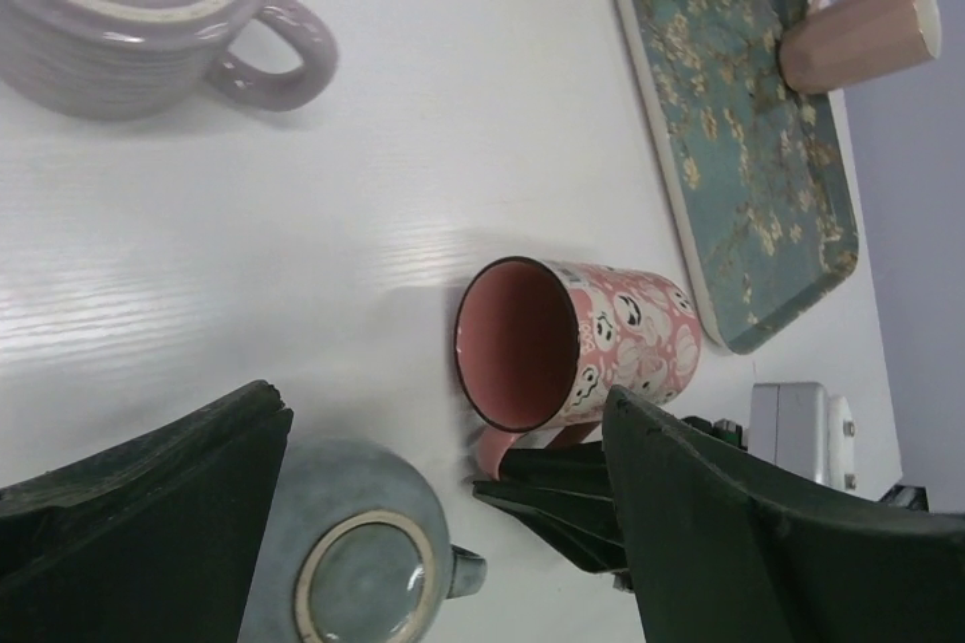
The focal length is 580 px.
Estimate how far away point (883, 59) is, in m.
0.507
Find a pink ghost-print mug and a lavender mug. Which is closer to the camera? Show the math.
Pink ghost-print mug: at (548, 355), depth ≈ 33.3 cm
Lavender mug: at (106, 59), depth ≈ 17.9 cm
Depths: 17.9 < 33.3
Closer to the camera: lavender mug
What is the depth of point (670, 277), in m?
0.456
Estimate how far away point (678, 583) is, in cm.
9.6
